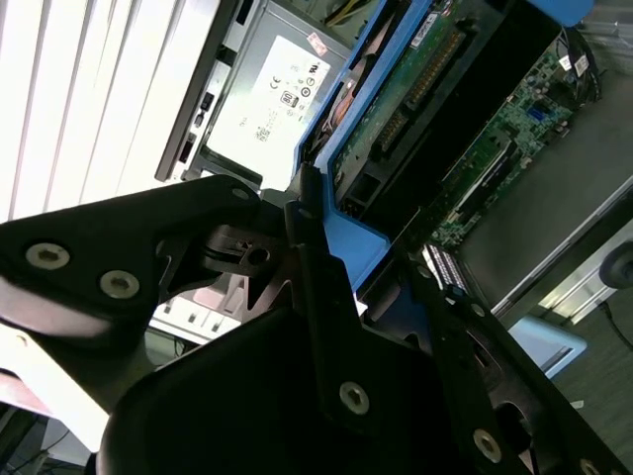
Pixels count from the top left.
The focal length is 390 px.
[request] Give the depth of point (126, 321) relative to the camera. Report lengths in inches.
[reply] I'd say 2.5 inches.
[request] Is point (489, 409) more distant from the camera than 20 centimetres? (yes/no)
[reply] No
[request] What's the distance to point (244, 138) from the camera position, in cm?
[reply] 30.6 centimetres.
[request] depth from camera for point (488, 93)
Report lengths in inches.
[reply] It's roughly 4.7 inches from the lens.
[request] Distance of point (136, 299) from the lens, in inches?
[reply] Its depth is about 2.6 inches.
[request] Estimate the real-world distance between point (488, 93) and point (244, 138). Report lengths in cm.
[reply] Best guess: 21.9 centimetres.
